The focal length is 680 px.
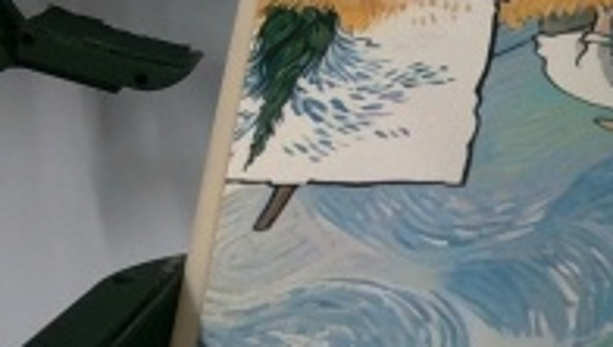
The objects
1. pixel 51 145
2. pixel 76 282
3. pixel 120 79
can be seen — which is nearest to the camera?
pixel 120 79

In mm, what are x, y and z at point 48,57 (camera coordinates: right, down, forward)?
(-60, -27, 177)

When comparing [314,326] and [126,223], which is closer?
[314,326]

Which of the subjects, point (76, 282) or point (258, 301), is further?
point (76, 282)

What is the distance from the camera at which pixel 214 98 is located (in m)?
0.24

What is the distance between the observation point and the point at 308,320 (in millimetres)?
72

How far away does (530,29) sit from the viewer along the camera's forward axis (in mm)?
88

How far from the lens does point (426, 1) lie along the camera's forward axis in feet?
0.31

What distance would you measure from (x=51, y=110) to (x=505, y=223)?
21.9 cm

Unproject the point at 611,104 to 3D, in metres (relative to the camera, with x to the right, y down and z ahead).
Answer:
(0.037, -0.008, 0.079)

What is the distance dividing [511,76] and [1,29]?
0.439 ft

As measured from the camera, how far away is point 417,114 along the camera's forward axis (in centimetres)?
8.4

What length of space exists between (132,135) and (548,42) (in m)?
0.18

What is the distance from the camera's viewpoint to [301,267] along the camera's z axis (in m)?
0.08

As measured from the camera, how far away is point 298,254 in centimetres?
7.6

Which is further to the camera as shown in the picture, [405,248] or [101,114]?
[101,114]

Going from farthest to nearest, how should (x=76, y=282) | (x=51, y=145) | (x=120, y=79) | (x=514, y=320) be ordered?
1. (x=51, y=145)
2. (x=76, y=282)
3. (x=120, y=79)
4. (x=514, y=320)

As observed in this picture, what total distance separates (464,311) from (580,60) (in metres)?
0.04

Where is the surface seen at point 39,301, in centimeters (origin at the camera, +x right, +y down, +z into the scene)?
(-8.0, 4.0, 21.8)

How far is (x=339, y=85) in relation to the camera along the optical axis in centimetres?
8.9

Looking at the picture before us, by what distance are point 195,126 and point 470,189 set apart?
0.562 ft

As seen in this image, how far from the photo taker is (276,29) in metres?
0.10
